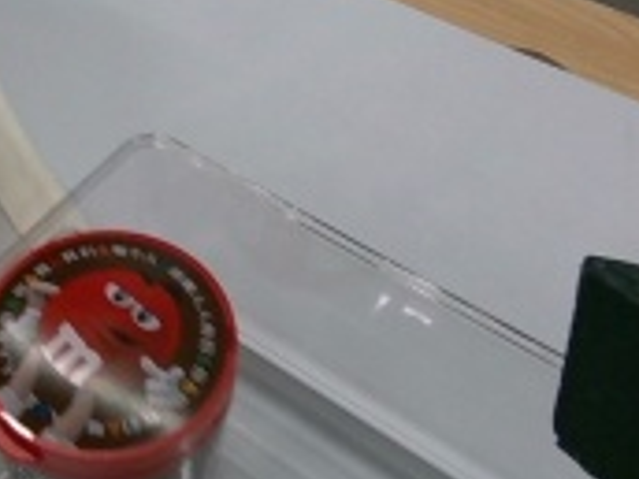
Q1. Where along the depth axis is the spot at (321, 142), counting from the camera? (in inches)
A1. approx. 13.8 in

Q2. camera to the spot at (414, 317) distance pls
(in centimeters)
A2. approx. 30.6 cm

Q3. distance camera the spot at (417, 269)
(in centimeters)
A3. approx. 31.9 cm

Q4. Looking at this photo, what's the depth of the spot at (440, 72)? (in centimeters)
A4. approx. 38.9 cm

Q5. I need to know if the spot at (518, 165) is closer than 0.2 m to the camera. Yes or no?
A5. no

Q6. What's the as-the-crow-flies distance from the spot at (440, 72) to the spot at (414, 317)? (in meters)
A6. approx. 0.136 m

